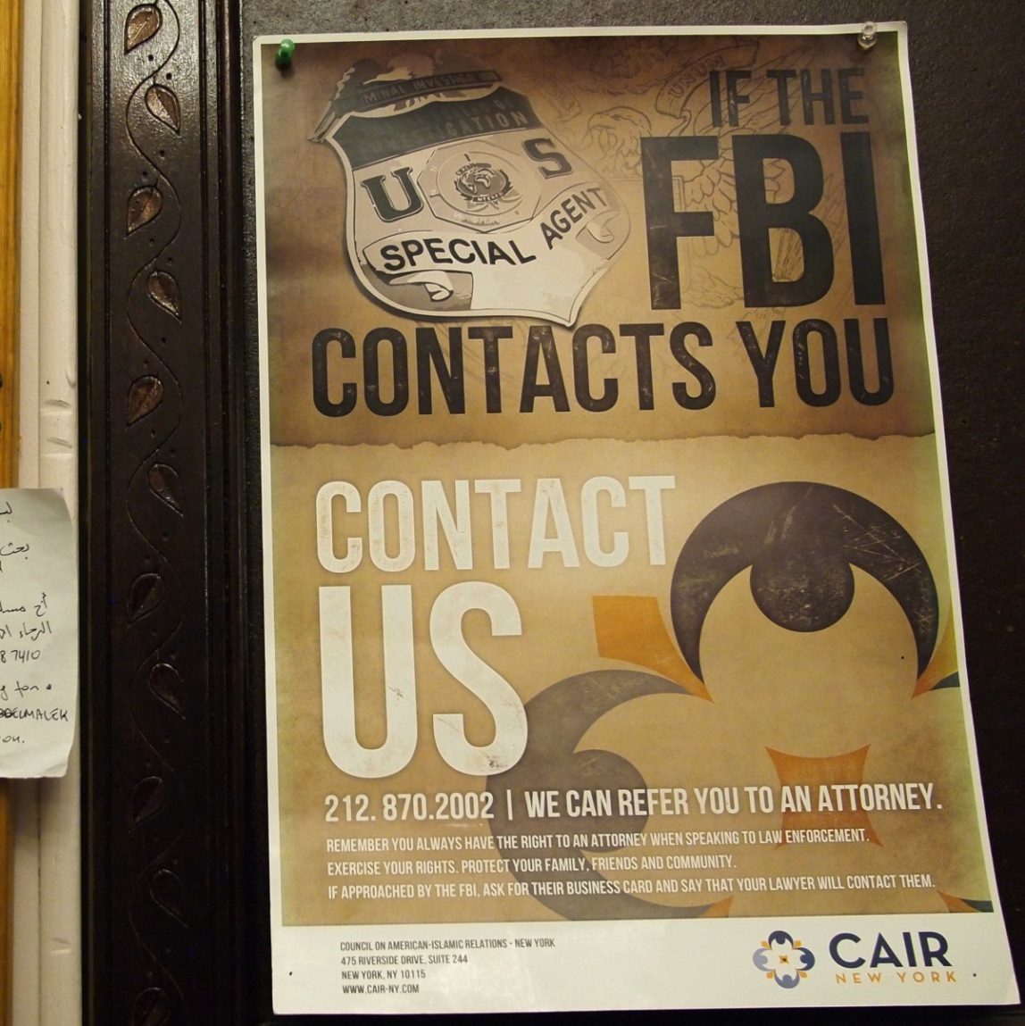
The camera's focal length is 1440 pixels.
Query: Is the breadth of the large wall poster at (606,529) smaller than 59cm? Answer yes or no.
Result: yes
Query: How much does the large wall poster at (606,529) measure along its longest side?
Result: 43.0cm
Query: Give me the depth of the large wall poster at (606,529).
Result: 63.6cm
